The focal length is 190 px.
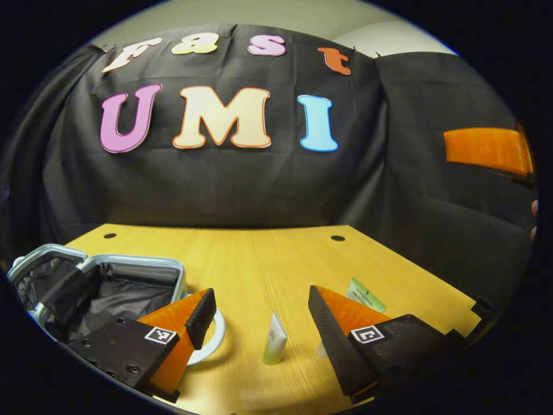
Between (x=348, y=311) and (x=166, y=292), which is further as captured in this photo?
(x=166, y=292)

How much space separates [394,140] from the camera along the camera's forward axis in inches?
28.64

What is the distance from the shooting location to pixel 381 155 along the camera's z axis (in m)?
0.755

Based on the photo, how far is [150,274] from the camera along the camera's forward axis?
0.844 ft

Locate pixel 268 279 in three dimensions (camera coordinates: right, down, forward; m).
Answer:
(-0.015, 0.176, 0.371)

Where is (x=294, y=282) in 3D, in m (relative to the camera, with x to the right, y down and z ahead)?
(0.040, 0.182, 0.363)

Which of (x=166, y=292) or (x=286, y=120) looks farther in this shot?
(x=286, y=120)

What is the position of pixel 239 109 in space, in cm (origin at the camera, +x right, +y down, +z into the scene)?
(-12.2, -39.1, 55.6)

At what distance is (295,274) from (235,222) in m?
0.353

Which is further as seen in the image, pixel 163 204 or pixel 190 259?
pixel 163 204

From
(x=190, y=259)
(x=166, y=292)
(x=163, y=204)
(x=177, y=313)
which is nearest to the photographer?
(x=177, y=313)

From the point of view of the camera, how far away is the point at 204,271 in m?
0.376

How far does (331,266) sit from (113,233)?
75.1 cm

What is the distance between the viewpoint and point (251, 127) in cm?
58.3

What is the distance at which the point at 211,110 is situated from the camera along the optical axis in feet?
1.744

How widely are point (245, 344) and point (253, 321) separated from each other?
5.3 centimetres

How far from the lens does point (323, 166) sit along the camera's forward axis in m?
0.682

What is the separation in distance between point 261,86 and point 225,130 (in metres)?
0.254

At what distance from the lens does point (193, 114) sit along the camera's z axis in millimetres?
520

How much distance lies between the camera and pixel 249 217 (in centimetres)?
67.1

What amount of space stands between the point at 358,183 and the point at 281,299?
64.3 cm

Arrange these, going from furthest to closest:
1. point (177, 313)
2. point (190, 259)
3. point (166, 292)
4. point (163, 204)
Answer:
point (163, 204), point (190, 259), point (166, 292), point (177, 313)

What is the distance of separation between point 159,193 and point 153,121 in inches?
12.30
